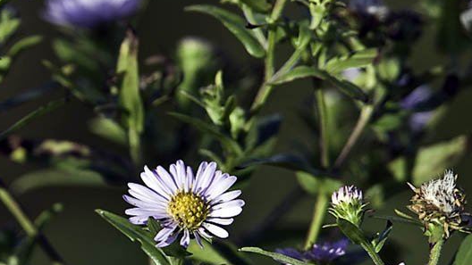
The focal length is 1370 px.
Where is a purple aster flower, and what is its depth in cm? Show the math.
Pixel: (185, 202)
Edge pixels: (123, 199), (243, 202)
Size in the image = sqrt((243 - 123)**2 + (202 - 199)**2) = 120 px
Actual size ~ 2.9 cm
Distance = focal length * actual size / size in the image = 1370 * 2.9 / 120 = 33.1 cm
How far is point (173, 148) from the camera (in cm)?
41.9
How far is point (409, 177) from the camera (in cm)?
41.6
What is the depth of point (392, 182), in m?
0.41
